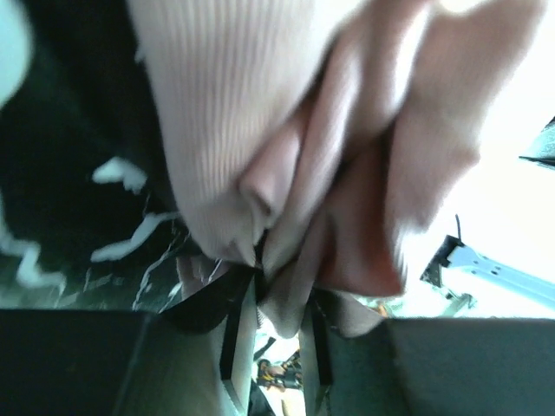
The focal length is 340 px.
Relative to my fingers, the pink cloth at (405, 94) is on my right.
Measured from the camera, the pink cloth at (405, 94) is 6 cm away.
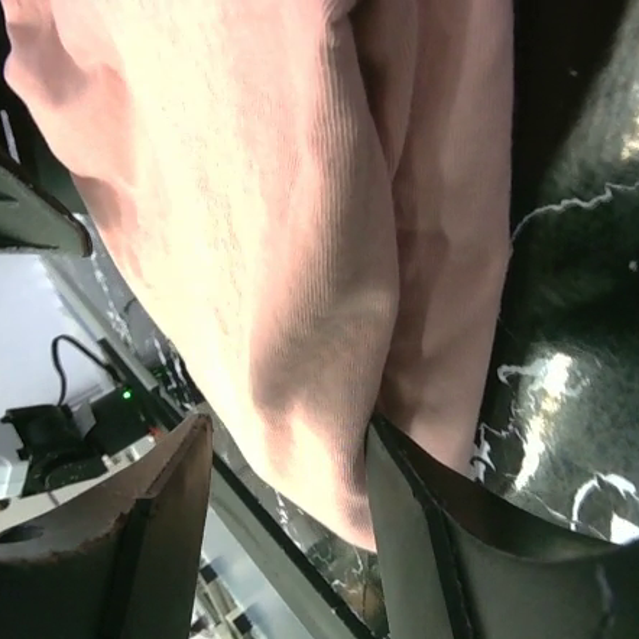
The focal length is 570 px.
Measured from the camera, the pink cloth at (289, 165) is 10 cm away.
